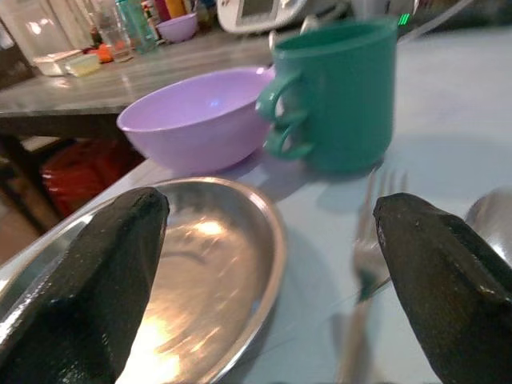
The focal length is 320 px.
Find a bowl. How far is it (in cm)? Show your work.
Pixel: (177, 30)
Edge pixels: (160, 35), (196, 24)
Span in pixels = sqrt((196 - 160)**2 + (35 - 24)**2) = 38 px
True span ~ 11.5 cm
Depth = focal length * true span / span in pixels = 320 * 11.5 / 38 = 96.8 cm
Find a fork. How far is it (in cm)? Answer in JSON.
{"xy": [370, 268], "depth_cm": 16.4}
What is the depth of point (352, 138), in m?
0.203
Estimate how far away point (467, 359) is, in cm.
6.2
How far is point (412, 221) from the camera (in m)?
0.078
